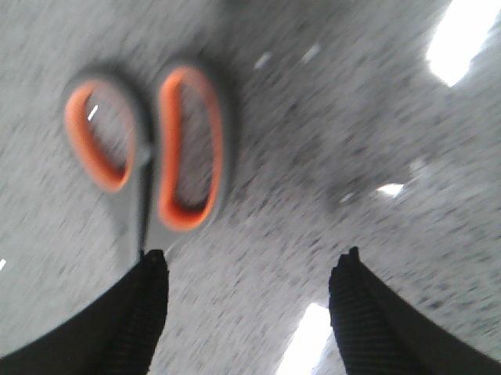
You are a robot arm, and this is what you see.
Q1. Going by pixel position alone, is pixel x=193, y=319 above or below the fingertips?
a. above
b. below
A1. b.

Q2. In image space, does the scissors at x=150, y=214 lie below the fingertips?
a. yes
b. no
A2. b.

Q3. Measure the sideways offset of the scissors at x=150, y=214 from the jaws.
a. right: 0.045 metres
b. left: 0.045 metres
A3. b.

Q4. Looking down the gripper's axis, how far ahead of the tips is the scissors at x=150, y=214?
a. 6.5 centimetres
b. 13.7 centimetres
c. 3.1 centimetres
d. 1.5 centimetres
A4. a.

